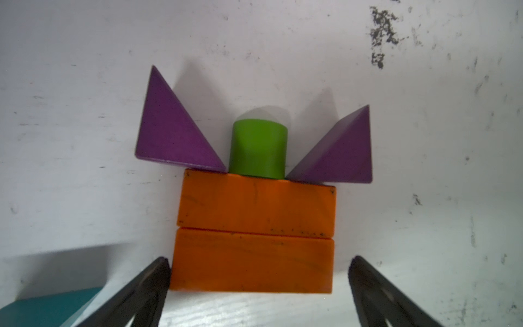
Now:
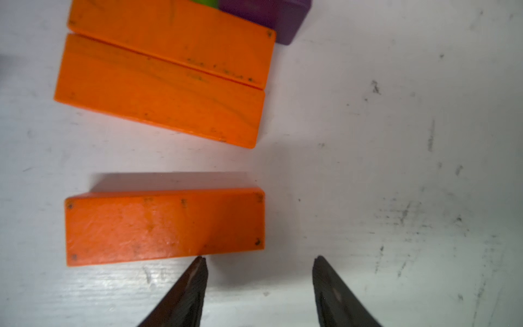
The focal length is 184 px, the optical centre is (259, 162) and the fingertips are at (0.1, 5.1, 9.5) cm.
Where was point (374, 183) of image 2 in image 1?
[430, 288]
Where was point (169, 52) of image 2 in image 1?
[255, 227]
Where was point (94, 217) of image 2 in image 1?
out of view
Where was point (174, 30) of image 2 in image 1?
[258, 208]
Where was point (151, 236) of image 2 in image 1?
out of view
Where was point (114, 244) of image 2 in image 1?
out of view
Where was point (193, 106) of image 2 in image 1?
[279, 269]
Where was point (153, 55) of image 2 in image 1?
[244, 233]
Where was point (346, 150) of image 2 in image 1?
[401, 263]
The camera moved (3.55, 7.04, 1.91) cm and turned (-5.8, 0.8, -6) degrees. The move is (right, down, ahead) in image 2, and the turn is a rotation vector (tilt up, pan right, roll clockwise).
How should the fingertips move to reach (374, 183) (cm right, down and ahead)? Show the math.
In image 1: (430, 288)
Lens distortion: small
With the camera's turn undone = (430, 288) rotated by (5.8, -0.8, 6) degrees = (403, 276)
Parallax in y = 276 - 183 = 93 px
Pixels from centre = 276 - 162 = 114 px
Depth = (focal length * move down - pixels from centre * move ahead) / parallax = (184 * 7.04 - 114 * 1.91) / 93 = (1295.36 - 217.74) / 93 = 1077.62 / 93 = 11.6 cm
Right of the camera = (x - centre x) * depth / focal length = (374 - 259) * 11.6 / 184 = 7.2 cm
Down from the camera = (y - centre y) * depth / focal length = (183 - 162) * 11.6 / 184 = 1.3 cm
From the fingertips = (right, down, depth) - fingertips = (7.2, 1.3, 11.6) - (0.1, 5.1, 9.5) = (7.1, -3.8, 2.1) cm
Would the fingertips close on that exact spot? no
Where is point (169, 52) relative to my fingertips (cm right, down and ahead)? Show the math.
In image 1: (255, 227)
Lens distortion: small
With the camera's turn undone = (255, 227) rotated by (5.8, -0.8, 6) degrees = (247, 206)
Parallax in y = 206 - 52 = 154 px
Pixels from centre = 206 - 162 = 44 px
Depth = (focal length * move down - pixels from centre * move ahead) / parallax = (184 * 7.04 - 44 * 1.91) / 154 = (1295.36 - 84.04) / 154 = 1211.32 / 154 = 7.9 cm
Right of the camera: about -3.9 cm
Down from the camera: about -4.4 cm
From the fingertips = (right, down, depth) - fingertips = (-3.9, -4.4, 7.9) - (0.1, 5.1, 9.5) = (-4.0, -9.5, -1.6) cm
Would the fingertips close on that exact spot? no
